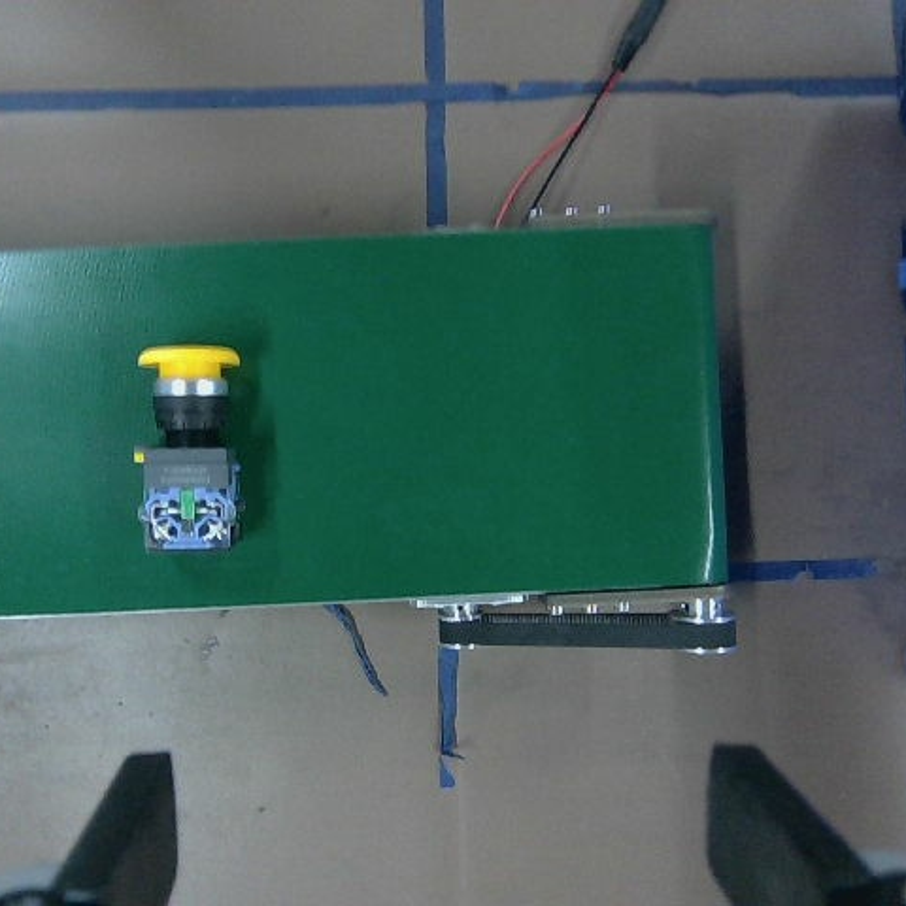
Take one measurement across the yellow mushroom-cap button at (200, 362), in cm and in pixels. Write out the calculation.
Real span ≈ 4.0 cm
Edge pixels: (138, 362), (238, 362)
Apparent span = 238 - 138 = 100 px
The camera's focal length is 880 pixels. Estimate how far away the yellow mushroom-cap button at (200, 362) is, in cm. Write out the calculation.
Distance = focal length * real span / apparent span = 880 * 4.0 / 100 = 35.2 cm
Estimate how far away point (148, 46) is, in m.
0.434
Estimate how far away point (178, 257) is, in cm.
36.5
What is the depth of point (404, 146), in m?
0.435
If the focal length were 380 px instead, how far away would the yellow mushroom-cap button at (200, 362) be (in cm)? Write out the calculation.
Distance = focal length * real span / apparent span = 380 * 4.0 / 100 = 15.2 cm
